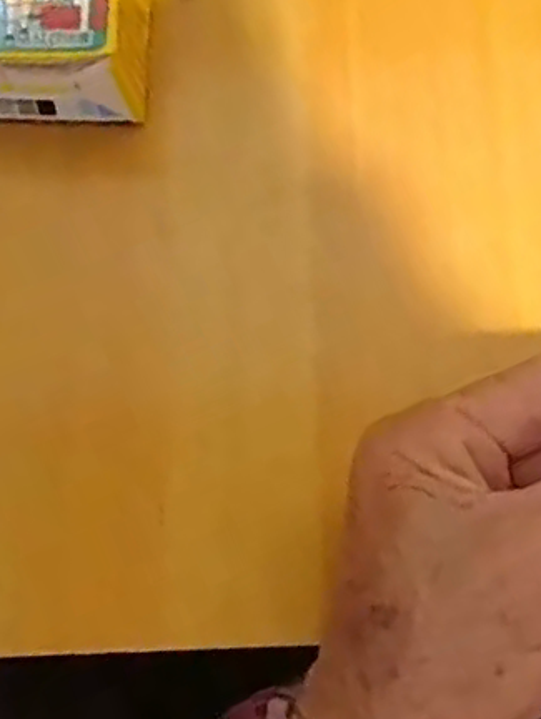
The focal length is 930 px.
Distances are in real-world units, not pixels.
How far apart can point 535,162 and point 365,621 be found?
17.1 cm

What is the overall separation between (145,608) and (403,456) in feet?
0.322

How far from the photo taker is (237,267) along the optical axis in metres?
0.296

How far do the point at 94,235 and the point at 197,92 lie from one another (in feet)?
0.197

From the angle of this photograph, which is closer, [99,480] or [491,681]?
[491,681]

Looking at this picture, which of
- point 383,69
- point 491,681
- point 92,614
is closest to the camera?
point 491,681

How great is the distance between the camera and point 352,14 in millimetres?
315

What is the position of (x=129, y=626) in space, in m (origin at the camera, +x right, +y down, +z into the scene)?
(-0.040, 0.076, 0.271)

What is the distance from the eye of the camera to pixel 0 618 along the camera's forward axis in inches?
10.59

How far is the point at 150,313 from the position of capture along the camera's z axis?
0.295 m

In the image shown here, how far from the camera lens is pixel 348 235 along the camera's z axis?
0.970 feet

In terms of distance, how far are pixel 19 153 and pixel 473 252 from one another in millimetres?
151

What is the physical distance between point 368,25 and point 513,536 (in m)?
0.194

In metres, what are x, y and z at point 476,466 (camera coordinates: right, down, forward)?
(0.049, 0.025, 0.219)

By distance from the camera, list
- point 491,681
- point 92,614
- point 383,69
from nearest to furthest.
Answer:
point 491,681 → point 92,614 → point 383,69

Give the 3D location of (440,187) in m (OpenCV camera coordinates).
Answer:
(0.055, -0.056, 0.298)

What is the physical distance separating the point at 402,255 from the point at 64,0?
0.414 ft

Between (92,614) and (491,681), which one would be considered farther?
(92,614)

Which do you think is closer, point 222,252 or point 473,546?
point 473,546

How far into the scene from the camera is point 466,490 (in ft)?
0.701

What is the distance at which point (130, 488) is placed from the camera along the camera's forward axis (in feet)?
0.934

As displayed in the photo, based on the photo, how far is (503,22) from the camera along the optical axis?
313mm

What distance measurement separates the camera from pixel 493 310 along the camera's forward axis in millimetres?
288
